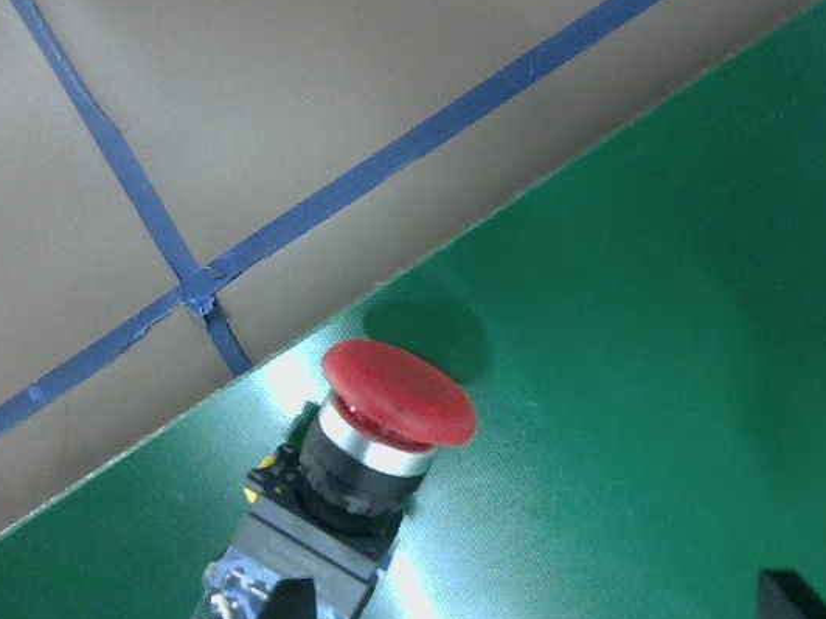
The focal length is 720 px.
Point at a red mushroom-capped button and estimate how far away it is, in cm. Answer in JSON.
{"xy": [387, 387], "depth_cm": 16.5}
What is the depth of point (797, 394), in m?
0.178
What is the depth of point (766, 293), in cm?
17.7
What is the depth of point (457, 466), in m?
0.190
